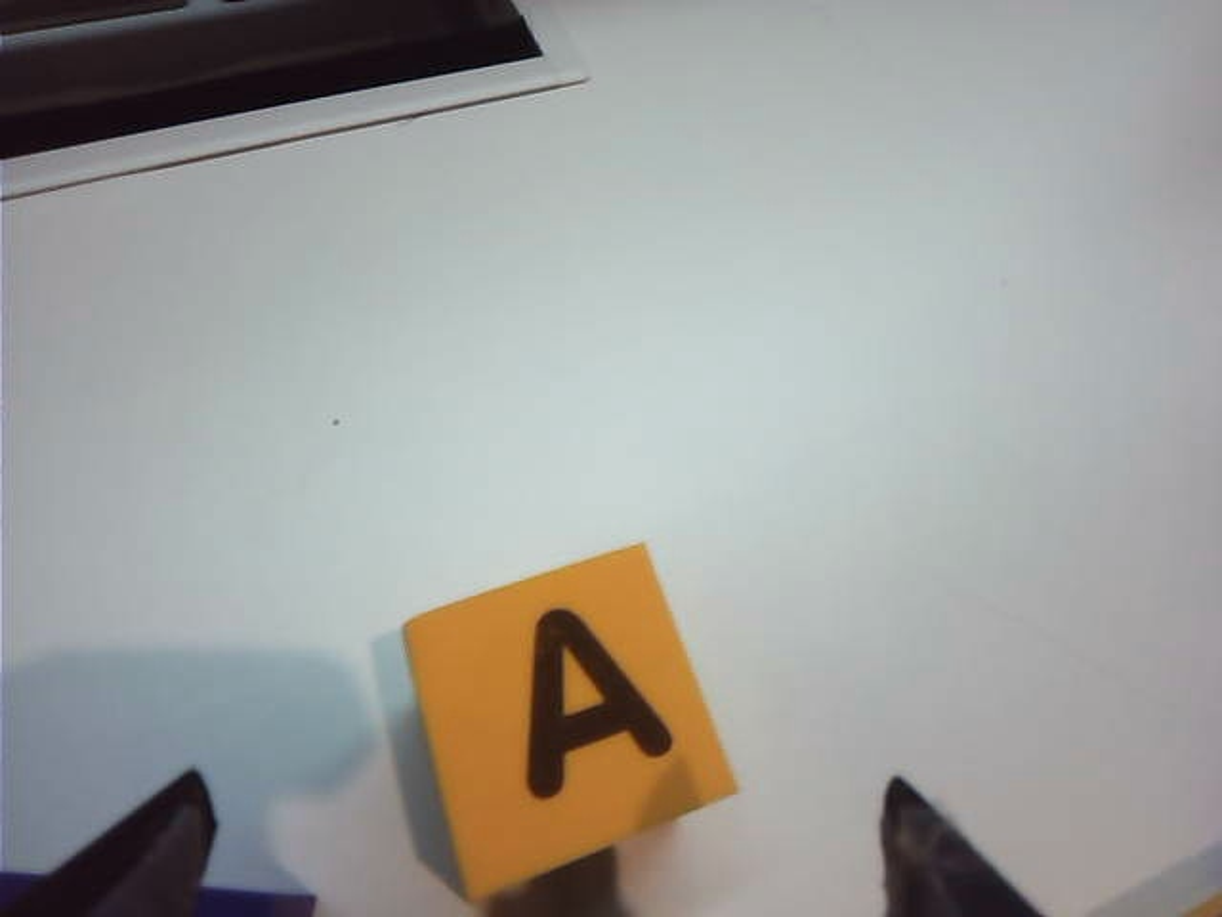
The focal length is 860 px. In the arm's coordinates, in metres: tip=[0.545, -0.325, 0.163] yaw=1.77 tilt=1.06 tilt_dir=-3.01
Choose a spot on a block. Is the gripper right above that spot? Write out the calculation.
Block: pixel (568, 717)
Going straight down, the gripper lands at: (524, 870)
Error right in the picture ~ 0.006 m
Error up in the picture ~ 0.024 m
Picture right, in the arm's axes = (cos(yaw), sin(yaw)) = (cos(1.77), sin(1.77)) = (-0.198, 0.980)
Picture up, in the arm's axes = (-sin(yaw), cos(yaw)) = (-0.980, -0.198)
Move = error right * picture right + error up * picture up = 0.006 * (-0.198, 0.980) + 0.024 * (-0.980, -0.198) = (-0.025, 0.001) m
New position = tip + move = (0.545, -0.325) + (-0.025, 0.001) = (0.520, -0.324) m
Length of the move = sqrt((-0.025)**2 + 0.001**2) = 0.025 m
Lined up (within 0.02 m)? 0.025 >= 0.02, so no
